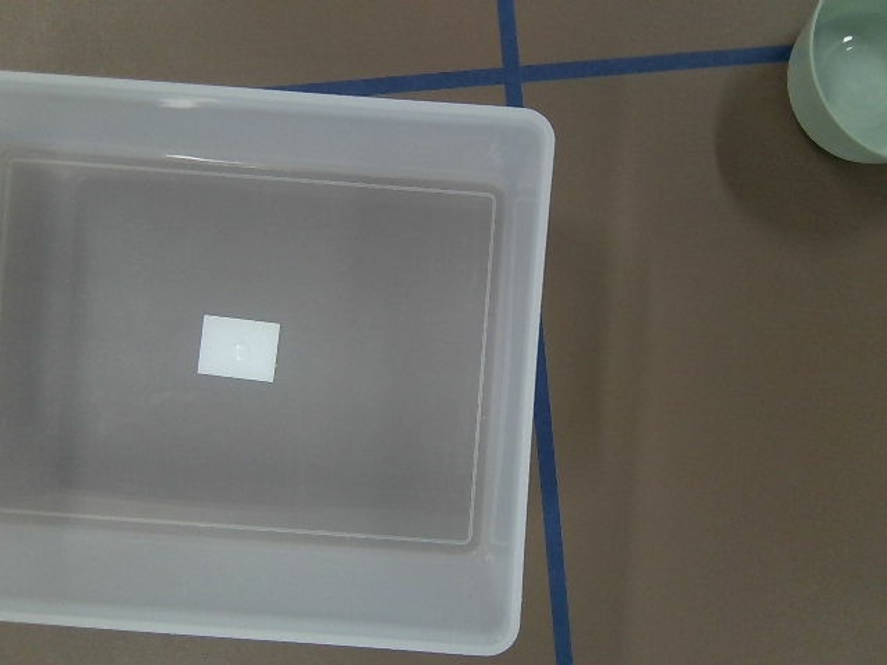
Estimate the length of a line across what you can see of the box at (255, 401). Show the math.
True span ≈ 24.1 cm
Edges: (239, 638), (278, 92)
Apparent span = √((278 - 239)² + (638 - 92)²) = 547 px
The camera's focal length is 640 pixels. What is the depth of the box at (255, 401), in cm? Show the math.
Depth = focal length × true span / apparent span = 640 × 24.1 / 547 = 28.2 cm
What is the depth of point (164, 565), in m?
0.34
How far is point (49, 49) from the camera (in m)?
0.38
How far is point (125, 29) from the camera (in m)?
0.38
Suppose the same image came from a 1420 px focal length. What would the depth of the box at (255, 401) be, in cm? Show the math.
Depth = focal length × true span / apparent span = 1420 × 24.1 / 547 = 62.6 cm
